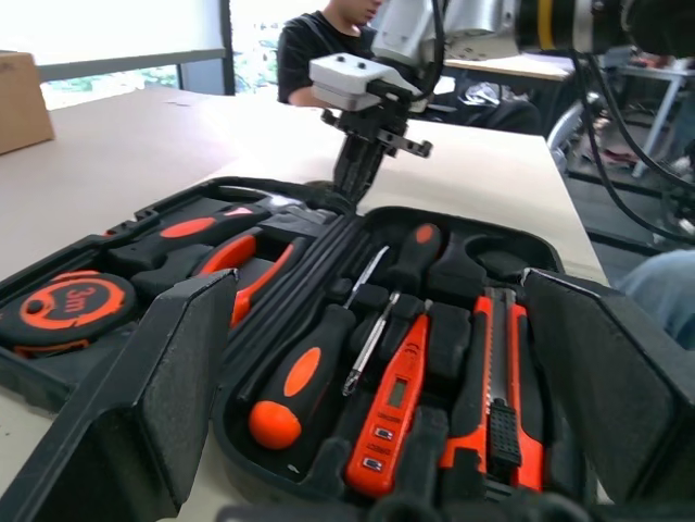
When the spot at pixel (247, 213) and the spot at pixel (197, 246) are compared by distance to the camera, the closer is the spot at pixel (197, 246).
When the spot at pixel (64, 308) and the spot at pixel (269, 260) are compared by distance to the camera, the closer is the spot at pixel (64, 308).
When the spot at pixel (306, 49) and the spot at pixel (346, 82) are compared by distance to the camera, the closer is the spot at pixel (346, 82).
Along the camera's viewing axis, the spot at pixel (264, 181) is 376 mm out.
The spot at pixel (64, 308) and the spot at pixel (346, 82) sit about 222 mm from each other.
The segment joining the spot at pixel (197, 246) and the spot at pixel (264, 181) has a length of 117 mm.
